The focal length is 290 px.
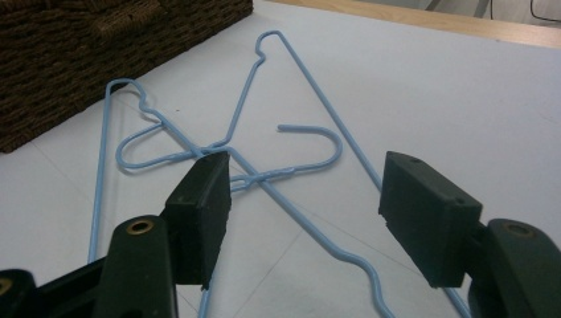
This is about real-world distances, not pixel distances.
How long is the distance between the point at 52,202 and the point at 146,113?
0.387 ft

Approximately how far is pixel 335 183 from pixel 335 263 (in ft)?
0.199

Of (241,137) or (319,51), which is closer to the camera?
(241,137)

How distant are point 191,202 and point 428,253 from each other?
0.064 metres

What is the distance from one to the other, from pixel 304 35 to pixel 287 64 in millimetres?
73

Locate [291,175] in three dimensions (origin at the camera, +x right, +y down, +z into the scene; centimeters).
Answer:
(0.9, 1.3, 22.6)

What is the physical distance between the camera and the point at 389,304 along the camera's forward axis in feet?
0.516

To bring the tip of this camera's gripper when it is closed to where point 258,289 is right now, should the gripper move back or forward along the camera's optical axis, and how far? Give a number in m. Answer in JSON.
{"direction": "forward", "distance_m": 0.058}

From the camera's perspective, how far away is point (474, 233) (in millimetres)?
70

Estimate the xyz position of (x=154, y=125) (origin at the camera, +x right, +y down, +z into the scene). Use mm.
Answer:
(-124, -33, 282)

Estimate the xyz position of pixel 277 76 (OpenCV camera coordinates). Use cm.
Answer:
(-0.3, -9.2, 32.1)

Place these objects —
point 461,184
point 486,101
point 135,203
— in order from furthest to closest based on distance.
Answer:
1. point 486,101
2. point 135,203
3. point 461,184

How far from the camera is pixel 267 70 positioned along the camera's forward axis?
1.084 ft

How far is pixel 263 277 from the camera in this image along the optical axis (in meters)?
0.175

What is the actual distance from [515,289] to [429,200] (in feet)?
0.091

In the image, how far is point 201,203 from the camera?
0.233ft

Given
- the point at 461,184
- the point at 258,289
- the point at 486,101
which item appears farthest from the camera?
the point at 486,101

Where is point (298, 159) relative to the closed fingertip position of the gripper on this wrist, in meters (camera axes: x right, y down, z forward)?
(0.006, -0.006, 0.123)

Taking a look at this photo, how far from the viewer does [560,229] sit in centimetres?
17.3

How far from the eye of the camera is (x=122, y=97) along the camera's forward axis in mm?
328

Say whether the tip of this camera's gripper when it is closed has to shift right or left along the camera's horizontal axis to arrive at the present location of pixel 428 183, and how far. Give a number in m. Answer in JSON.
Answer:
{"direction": "right", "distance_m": 0.032}

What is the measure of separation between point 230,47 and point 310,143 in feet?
0.691

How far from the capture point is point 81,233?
0.212m

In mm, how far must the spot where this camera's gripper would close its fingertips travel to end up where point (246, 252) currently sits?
97

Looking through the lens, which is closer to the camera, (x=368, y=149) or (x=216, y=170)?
(x=216, y=170)

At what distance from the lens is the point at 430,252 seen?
0.249ft

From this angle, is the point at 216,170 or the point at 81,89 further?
the point at 81,89
